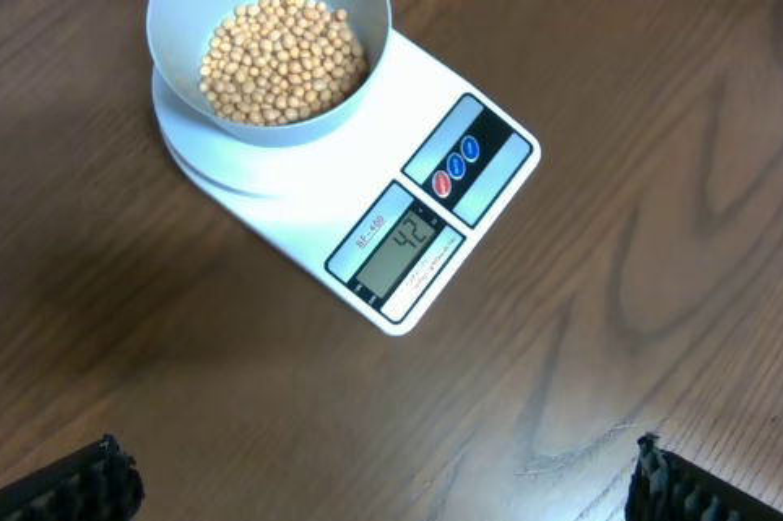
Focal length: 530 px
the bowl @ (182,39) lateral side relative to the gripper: Left.
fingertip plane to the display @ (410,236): 8.7 inches.
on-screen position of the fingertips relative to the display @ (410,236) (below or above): Below.
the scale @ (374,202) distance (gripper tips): 9.0 inches.
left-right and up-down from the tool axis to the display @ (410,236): Right 0.5 inches, down 1.3 inches.
